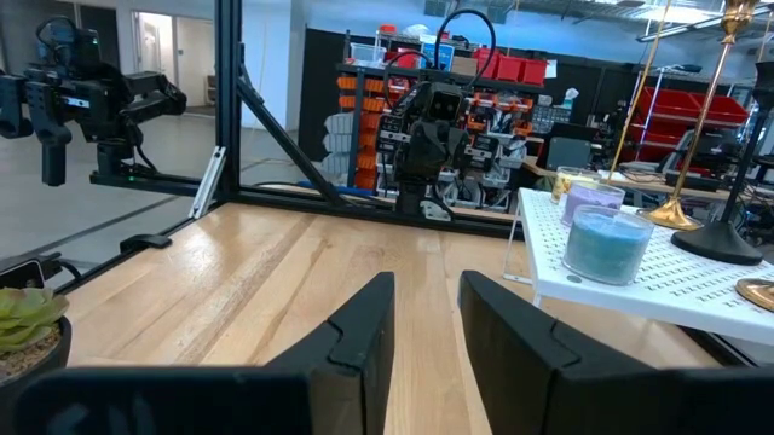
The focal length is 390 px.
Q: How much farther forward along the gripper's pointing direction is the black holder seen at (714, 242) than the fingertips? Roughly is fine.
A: about 23 cm
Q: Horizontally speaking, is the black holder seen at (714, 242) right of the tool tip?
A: yes
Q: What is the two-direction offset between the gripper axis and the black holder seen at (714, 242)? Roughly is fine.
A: 29 cm right, 9 cm down
